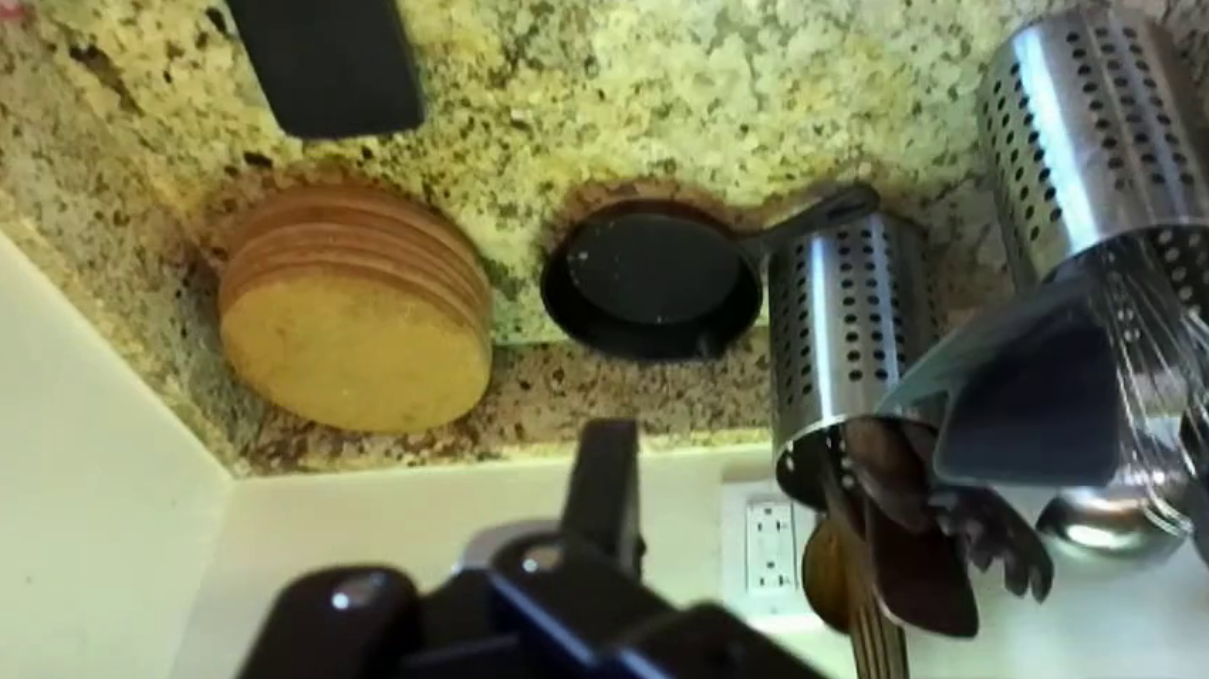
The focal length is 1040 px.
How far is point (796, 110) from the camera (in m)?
0.65
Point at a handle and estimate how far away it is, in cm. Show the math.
Position in the image: (853, 203)
Endpoints: (740, 246), (876, 192)
Size in pixels = sqrt((876 - 740)**2 + (246 - 192)**2) = 146 px
True size ~ 9.9 cm
Depth = focal length * true size / size in pixels = 1040 * 9.9 / 146 = 70.5 cm
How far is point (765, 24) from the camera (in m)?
0.61
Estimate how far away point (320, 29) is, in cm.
59.4
